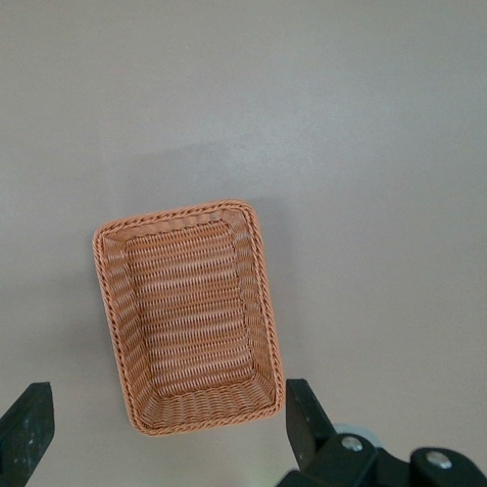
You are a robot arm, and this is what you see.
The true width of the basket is 239 mm.
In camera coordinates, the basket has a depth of 630 mm.
